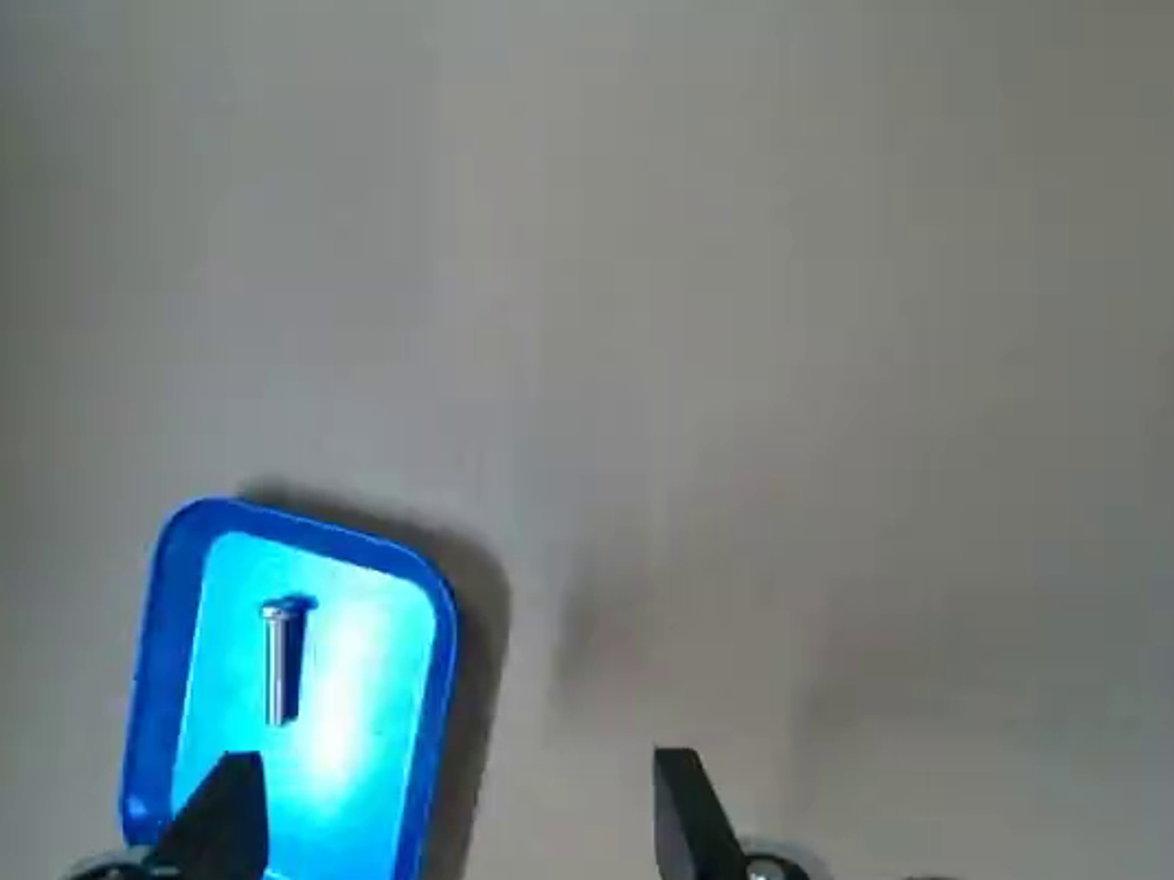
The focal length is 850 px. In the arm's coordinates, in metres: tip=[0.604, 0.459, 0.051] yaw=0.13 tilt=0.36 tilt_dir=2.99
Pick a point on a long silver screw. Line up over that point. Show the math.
Long silver screw: at (275, 663)
Going straight down, the gripper lands at: (547, 700)
Offset right in the image ≈ -0.068 m
Offset up in the image ≈ 0.006 m
Image right, in the arm's axes = (cos(yaw), sin(yaw)) = (cos(0.13), sin(0.13)) = (0.992, 0.130)
Image up, in the arm's axes = (-sin(yaw), cos(yaw)) = (-0.130, 0.992)
Move = offset right * image right + offset up * image up = -0.068 * (0.992, 0.130) + 0.006 * (-0.130, 0.992) = (-0.068, -0.003) m
Goal = tip + move = (0.604, 0.459) + (-0.068, -0.003) = (0.536, 0.456) m
Distance to move = sqrt((-0.068)^2 + (-0.003)^2) = 0.068 m
Lined up before the move (within 0.02 m)? 0.068 >= 0.02, so no
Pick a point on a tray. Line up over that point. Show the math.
Tray: at (288, 725)
Going straight down, the gripper lands at: (547, 700)
Offset right in the image ≈ -0.070 m
Offset up in the image ≈ -0.012 m
Image right, in the arm's axes = (cos(yaw), sin(yaw)) = (cos(0.13), sin(0.13)) = (0.992, 0.130)
Image up, in the arm's axes = (-sin(yaw), cos(yaw)) = (-0.130, 0.992)
Move = offset right * image right + offset up * image up = -0.070 * (0.992, 0.130) + (-0.012) * (-0.130, 0.992) = (-0.068, -0.021) m
Goal = tip + move = (0.604, 0.459) + (-0.068, -0.021) = (0.536, 0.438) m
Distance to move = sqrt((-0.068)^2 + (-0.021)^2) = 0.071 m
Lined up before the move (within 0.02 m)? 0.071 >= 0.02, so no
